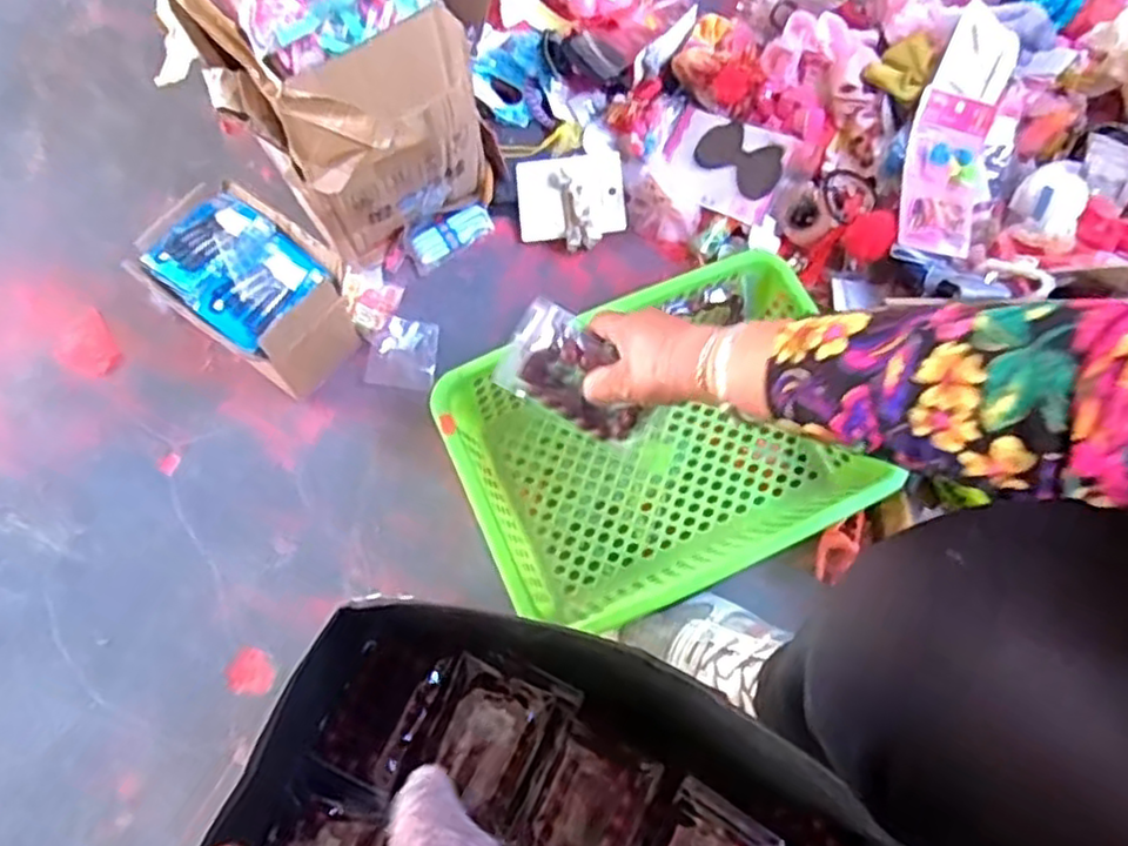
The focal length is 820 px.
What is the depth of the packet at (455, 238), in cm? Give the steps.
Edge pixels: (409, 257), (487, 209)
Real size ≈ 8.7 cm
Apparent size = √((487 - 409)² + (257 - 209)²) = 92 px
Depth = focal length × real size / apparent size = 820 × 8.7 / 92 = 77.5 cm
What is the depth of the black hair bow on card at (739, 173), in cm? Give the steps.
Edge pixels: (667, 142), (779, 185)
Real size ≈ 11.4 cm
Apparent size = √((779 - 667)² + (185 - 142)²) = 120 px
Depth = focal length × real size / apparent size = 820 × 11.4 / 120 = 77.9 cm
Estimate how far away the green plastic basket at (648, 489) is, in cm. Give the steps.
Edge pixels: (453, 468), (817, 309)
Real size ≈ 33.0 cm
Apparent size = √((817 - 453)² + (468 - 309)²) = 397 px
Depth = focal length × real size / apparent size = 820 × 33.0 / 397 = 68.2 cm
